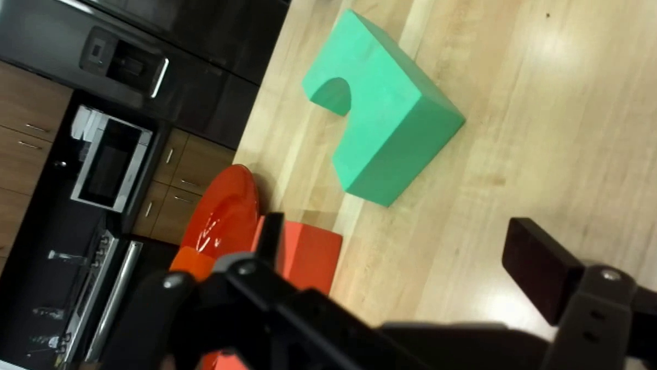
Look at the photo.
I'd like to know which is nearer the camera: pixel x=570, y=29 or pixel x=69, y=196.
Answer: pixel x=570, y=29
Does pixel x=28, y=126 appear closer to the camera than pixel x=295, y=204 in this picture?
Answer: nope
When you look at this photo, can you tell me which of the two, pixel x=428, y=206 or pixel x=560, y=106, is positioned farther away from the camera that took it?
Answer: pixel x=428, y=206
